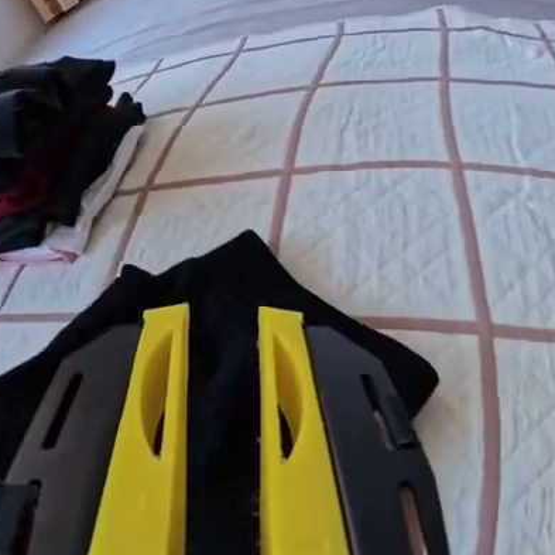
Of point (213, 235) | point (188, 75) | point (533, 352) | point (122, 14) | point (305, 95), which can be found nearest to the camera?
point (533, 352)

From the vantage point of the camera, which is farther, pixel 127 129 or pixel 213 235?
pixel 127 129

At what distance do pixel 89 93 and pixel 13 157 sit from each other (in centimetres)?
17.0

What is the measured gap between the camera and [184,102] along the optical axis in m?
0.654

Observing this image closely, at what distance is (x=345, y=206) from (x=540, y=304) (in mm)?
210

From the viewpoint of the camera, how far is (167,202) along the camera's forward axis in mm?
492

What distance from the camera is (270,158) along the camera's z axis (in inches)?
19.43

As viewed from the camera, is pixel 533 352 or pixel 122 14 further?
pixel 122 14

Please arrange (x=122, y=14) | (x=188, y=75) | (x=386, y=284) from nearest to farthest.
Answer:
(x=386, y=284)
(x=188, y=75)
(x=122, y=14)

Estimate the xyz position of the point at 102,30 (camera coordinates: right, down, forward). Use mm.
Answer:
(-593, -935, 1242)

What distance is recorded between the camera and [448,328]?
30.9 cm

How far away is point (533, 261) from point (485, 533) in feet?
0.776

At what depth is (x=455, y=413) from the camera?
267mm

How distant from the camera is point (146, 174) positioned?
546 mm

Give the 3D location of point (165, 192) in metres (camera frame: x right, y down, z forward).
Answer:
(-0.142, -0.114, 0.506)

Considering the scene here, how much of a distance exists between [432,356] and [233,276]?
0.190m

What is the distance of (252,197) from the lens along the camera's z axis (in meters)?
0.459

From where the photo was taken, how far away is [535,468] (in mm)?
228

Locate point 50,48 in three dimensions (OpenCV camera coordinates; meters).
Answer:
(-0.891, -1.008, 1.374)

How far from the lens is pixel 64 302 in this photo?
17.17 inches

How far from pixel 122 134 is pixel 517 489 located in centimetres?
64.1

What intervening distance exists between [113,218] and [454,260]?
412 millimetres
